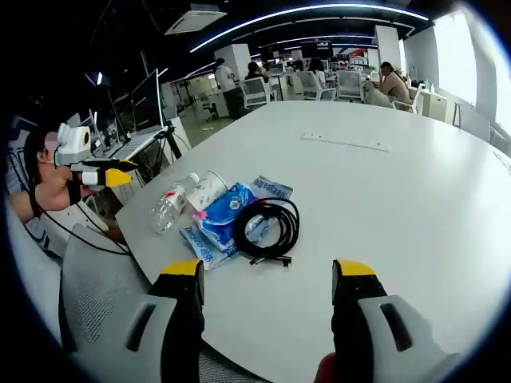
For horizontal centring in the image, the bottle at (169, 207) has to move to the right.
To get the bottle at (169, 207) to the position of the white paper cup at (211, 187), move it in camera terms 4 in right, 2 in up and 0 in forward.
